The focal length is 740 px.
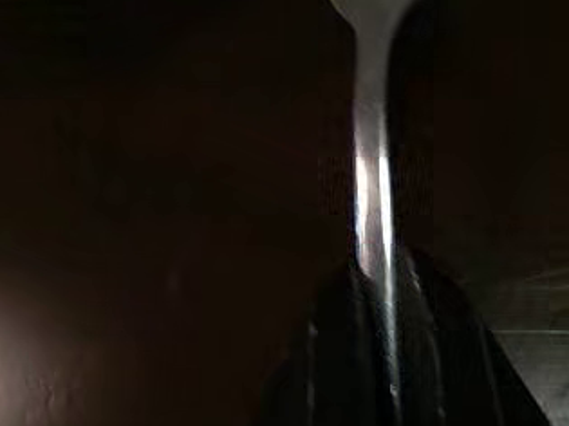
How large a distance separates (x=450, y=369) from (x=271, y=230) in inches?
2.06

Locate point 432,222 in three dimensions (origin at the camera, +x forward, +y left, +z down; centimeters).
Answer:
(11.5, -2.3, 0.2)

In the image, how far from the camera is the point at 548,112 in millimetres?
117

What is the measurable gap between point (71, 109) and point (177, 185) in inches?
1.18

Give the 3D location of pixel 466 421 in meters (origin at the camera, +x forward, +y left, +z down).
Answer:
(0.072, -0.018, 0.021)

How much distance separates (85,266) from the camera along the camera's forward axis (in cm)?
13.2

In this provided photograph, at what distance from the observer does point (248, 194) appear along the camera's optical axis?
5.02 inches

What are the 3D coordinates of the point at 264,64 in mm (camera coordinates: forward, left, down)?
(135, 4, -27)

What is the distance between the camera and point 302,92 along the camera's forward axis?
5.16 inches

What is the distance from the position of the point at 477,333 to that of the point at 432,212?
36 mm

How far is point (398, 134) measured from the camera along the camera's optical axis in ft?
0.396

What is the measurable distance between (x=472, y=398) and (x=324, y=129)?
0.209 feet

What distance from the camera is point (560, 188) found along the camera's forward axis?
11.2 cm

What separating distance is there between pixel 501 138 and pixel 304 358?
5.6 centimetres

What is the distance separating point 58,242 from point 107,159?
0.017m

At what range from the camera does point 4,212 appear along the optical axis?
140 mm

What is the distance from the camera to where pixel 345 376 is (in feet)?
0.258

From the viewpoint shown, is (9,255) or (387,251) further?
(9,255)

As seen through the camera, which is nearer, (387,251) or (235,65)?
(387,251)

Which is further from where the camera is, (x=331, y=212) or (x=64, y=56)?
(x=64, y=56)

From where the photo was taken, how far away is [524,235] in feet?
0.366
